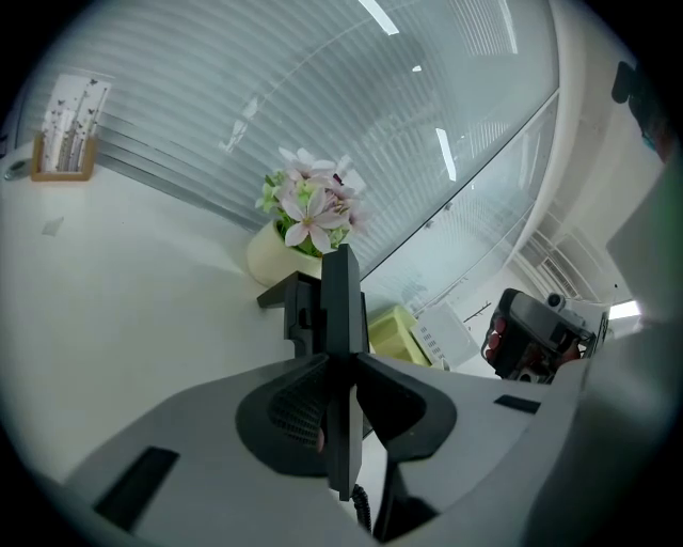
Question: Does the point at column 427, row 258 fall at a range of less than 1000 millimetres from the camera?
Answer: Yes

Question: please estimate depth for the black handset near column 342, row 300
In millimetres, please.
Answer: ~107 millimetres

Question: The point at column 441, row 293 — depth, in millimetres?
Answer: ~1314 millimetres

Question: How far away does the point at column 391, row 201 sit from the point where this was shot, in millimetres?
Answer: ~416 millimetres

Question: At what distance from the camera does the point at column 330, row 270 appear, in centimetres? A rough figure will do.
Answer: ~11 centimetres

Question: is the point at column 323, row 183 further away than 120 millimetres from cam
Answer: Yes

